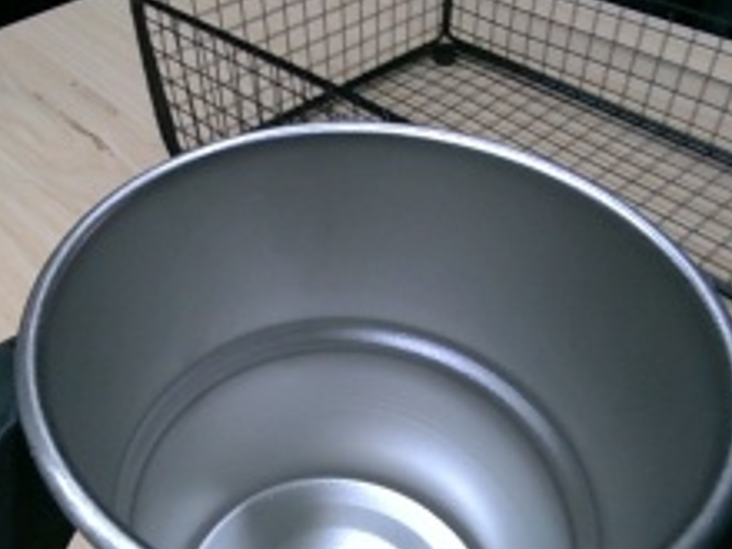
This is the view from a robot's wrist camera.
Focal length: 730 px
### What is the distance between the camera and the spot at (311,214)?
0.115 m

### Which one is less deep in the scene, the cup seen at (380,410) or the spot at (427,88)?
the cup seen at (380,410)

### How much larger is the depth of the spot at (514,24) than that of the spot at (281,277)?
0.372 m

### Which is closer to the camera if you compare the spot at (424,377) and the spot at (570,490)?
the spot at (570,490)

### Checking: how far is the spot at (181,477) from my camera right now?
0.122 m

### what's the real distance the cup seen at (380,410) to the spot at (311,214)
0.042 m

